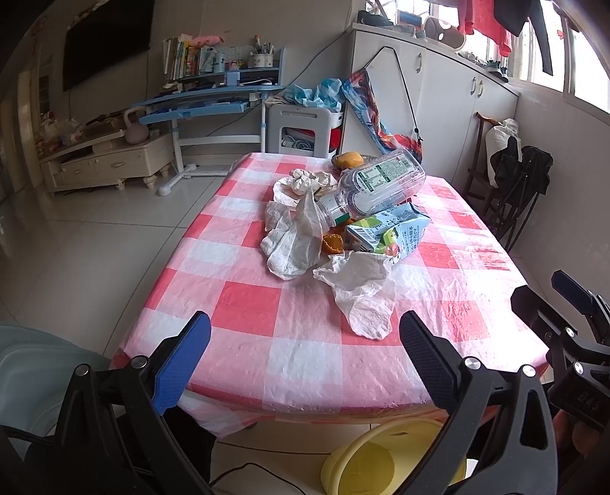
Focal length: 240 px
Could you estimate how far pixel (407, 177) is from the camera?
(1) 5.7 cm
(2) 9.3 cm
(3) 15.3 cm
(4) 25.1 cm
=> 4
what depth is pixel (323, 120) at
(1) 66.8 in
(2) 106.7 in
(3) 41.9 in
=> 3
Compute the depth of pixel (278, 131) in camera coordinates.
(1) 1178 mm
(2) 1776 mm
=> 1
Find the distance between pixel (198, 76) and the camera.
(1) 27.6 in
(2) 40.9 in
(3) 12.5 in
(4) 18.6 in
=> 2
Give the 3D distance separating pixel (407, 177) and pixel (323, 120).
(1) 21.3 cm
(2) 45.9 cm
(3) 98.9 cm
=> 3
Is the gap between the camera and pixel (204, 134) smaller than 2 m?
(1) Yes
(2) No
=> 1
